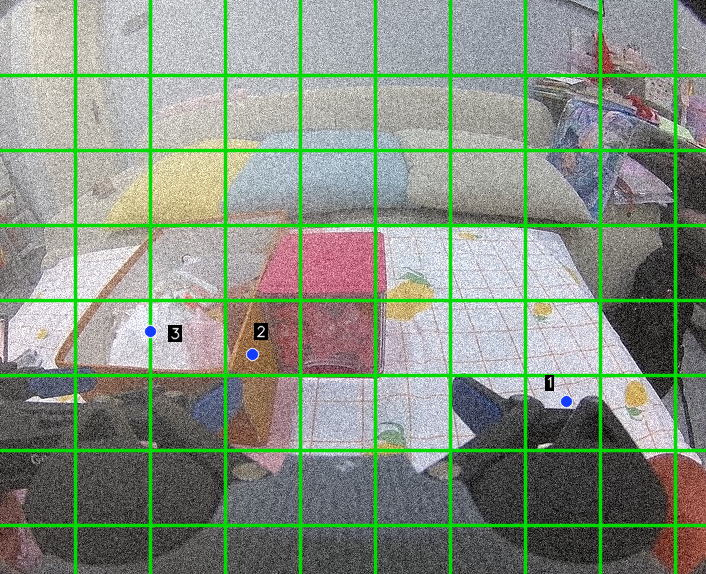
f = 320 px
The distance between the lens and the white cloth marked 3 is 30cm.
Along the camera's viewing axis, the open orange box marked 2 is 28cm out.
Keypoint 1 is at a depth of 30cm.
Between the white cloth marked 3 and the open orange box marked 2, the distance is 13cm.
